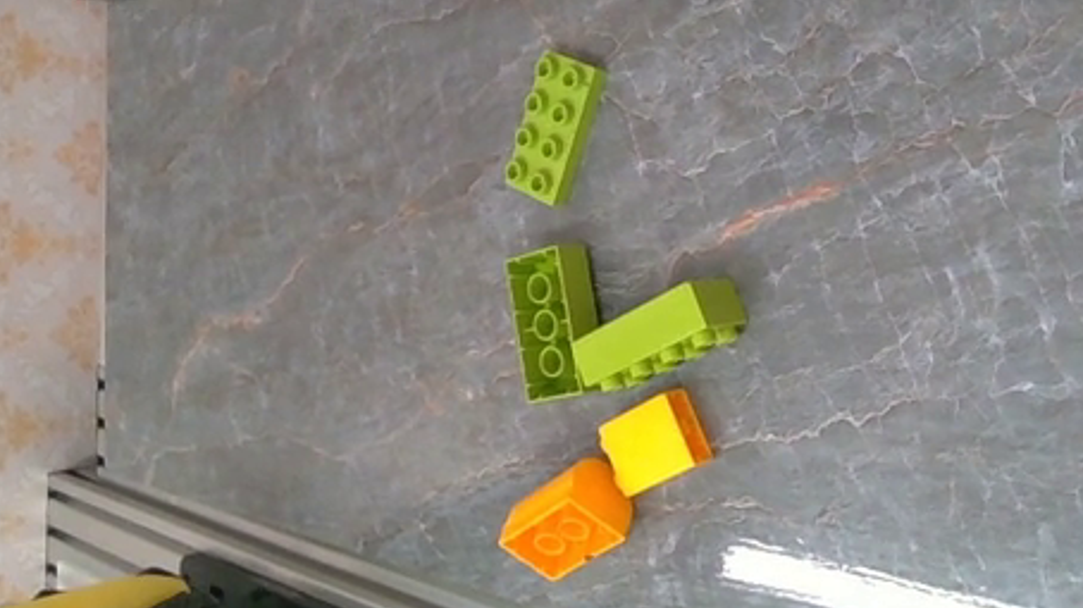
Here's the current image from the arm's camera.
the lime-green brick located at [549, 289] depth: 0.40 m
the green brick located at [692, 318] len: 0.07 m
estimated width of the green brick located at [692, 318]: 0.03 m
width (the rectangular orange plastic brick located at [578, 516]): 0.04 m
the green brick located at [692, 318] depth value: 0.35 m
